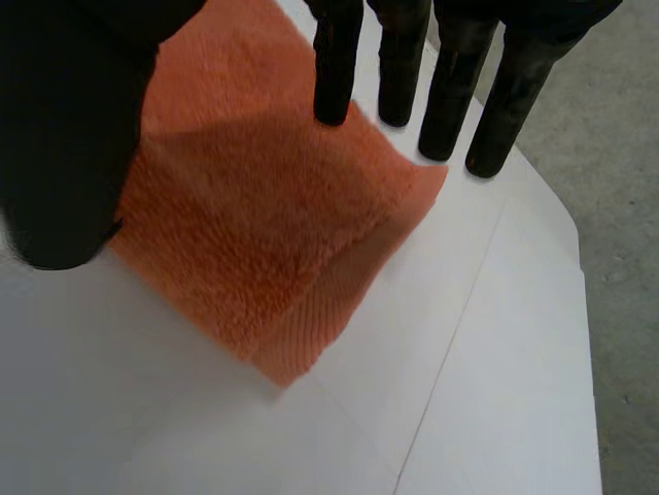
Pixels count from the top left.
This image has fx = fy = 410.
> I'd like the distance from the camera to the surface at <618, 348>. Measure in centimeters.
Around 62.6 centimeters
> does the surface at <212, 361> exceed 8 centimeters in distance from the camera
Return a boolean.
True
> please estimate depth for the surface at <457, 363>
Measure in centimeters.
Around 20.2 centimeters
> Tell me how far into the scene the surface at <464, 387> sits, measured from the camera. Measure in centimeters.
Around 19.6 centimeters
> Estimate how far the surface at <265, 336> lies from the surface at <457, 363> in the physical scene. Measure in centimeters.
Around 11.1 centimeters
> Tell me the distance between the surface at <618, 348> and the surface at <464, 387>. Measure in centimeters.
Around 58.6 centimeters
> the surface at <265, 336> vs the surface at <556, 262>, which is further away
The surface at <556, 262>
